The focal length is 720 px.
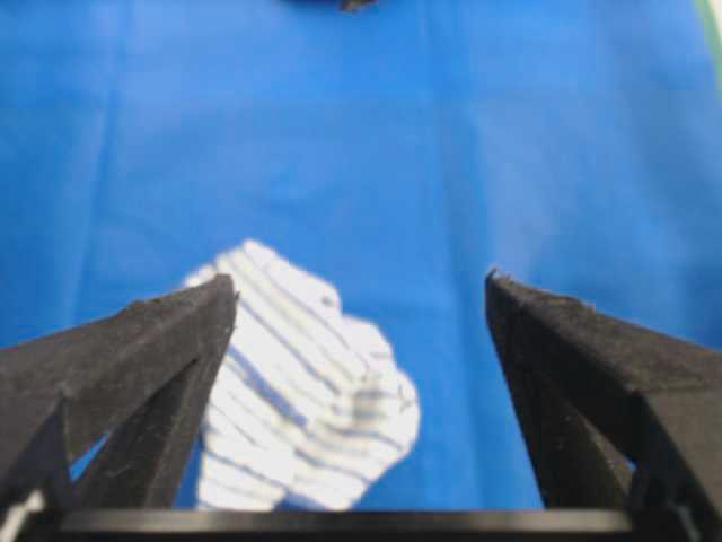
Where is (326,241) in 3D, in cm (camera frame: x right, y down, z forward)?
(-1.6, -1.9, 54.2)

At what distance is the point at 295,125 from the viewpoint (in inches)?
23.08

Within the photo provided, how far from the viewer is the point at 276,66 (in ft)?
2.00

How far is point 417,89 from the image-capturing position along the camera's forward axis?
0.60 m

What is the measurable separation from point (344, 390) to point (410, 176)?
184 mm

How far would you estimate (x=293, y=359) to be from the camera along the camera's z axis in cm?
48.0

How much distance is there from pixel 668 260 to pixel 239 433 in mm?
333

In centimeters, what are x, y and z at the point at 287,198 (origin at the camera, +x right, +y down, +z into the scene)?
(-4.7, -5.3, 55.8)

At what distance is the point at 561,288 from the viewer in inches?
20.54

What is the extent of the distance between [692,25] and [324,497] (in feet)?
1.68

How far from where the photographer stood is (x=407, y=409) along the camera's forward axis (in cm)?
47.6

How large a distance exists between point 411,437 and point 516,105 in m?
0.29

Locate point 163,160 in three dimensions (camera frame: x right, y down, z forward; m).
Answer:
(-0.148, -0.084, 0.573)

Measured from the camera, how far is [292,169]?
56.9cm

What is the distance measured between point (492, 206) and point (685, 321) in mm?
160

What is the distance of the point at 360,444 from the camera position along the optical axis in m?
0.46

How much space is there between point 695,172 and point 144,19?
478mm

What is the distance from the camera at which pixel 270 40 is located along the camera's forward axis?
619 millimetres
